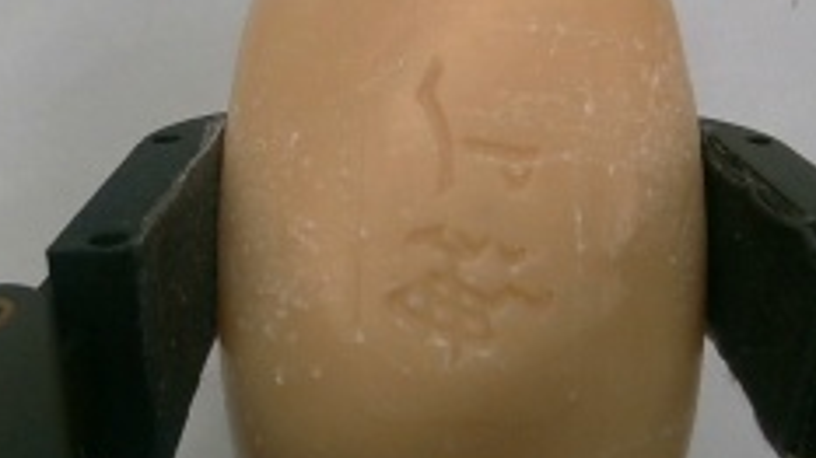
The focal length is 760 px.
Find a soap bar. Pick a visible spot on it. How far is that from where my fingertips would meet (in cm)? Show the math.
Where the fingertips would meet: at (440, 156), depth ≈ 10.8 cm
Soap bar: at (464, 215), depth ≈ 7.4 cm
Ahead = object depth - fingertip depth = 7.4 - 10.8 = -3.4 cm
Right of the fingertips ≈ 0.1 cm
Down from the fingertips ≈ 0.7 cm
Distance = sqrt(ahead^2 + right^2 + down^2) = sqrt((-3.4)^2 + 0.1^2 + 0.7^2) = 3.5 cm
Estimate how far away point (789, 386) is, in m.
0.08
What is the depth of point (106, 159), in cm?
15.6
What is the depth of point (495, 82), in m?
0.07
